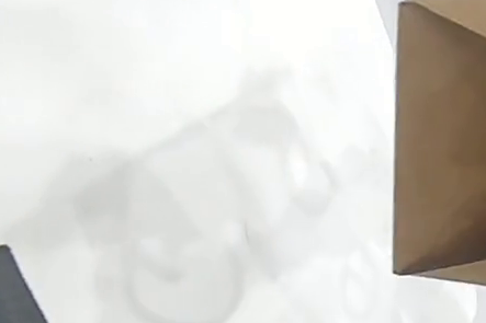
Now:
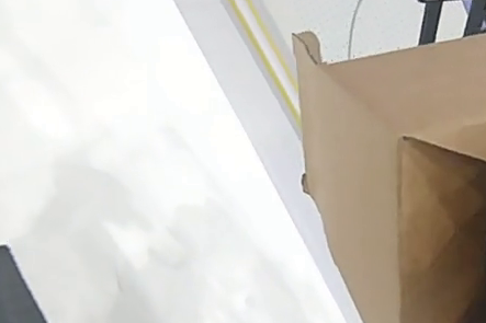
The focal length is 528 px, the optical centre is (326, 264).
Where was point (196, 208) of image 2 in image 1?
[337, 158]
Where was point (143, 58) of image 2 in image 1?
out of view
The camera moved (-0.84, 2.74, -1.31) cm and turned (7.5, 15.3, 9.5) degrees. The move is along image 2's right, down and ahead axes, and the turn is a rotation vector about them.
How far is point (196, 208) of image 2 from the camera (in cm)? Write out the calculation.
Match in image 1: (337, 158)
Lens distortion: small
With the camera's turn undone = (337, 158) rotated by (-7.5, -15.3, -9.5) degrees = (182, 238)
Parallax in y = 238 - 208 = 30 px
Pixels from centre = 238 - 264 = -26 px
Depth = (focal length × move down - pixels from centre × move ahead) / parallax = (528 × 2.74 - (-26) × (-1.31)) / 30 = (1446.72 - 34.06) / 30 = 1412.66 / 30 = 47.1 cm
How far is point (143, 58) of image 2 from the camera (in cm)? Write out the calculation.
Match in image 1: out of view, so can't triangulate
Depth ≈ 47.4 cm
